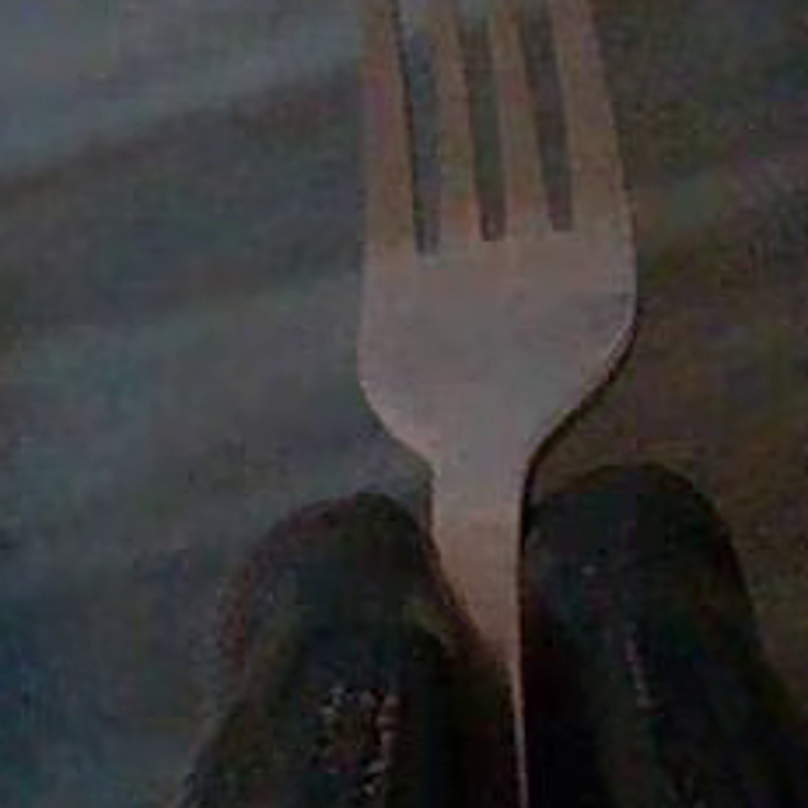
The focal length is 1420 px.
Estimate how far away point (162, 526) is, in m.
0.157
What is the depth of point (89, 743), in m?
0.142
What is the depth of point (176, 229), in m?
0.197
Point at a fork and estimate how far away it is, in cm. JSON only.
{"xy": [491, 320], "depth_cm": 12.1}
